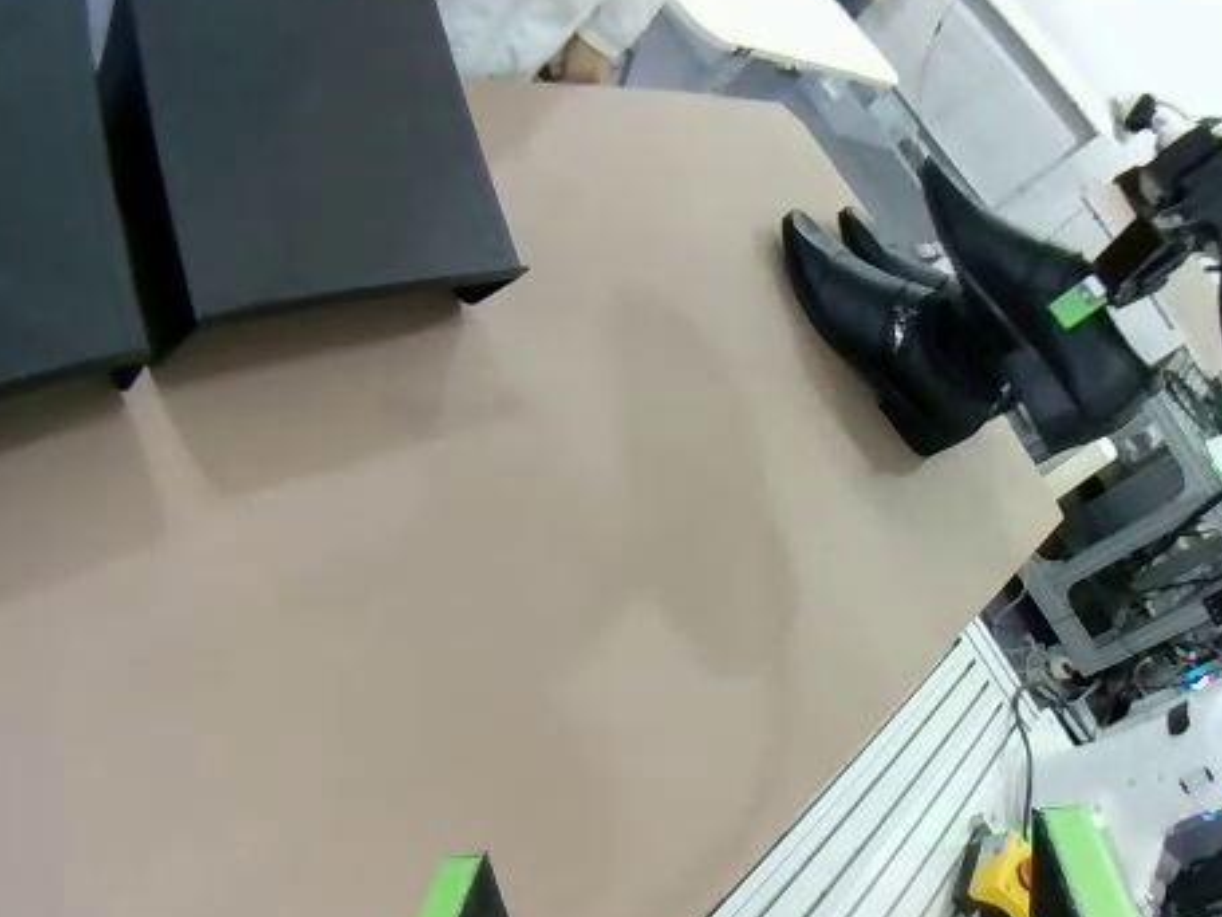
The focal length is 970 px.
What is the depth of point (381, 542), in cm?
47.3
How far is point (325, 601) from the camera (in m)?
0.437
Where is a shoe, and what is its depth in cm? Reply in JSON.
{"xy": [901, 333], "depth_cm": 84.9}
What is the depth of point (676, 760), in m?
0.545
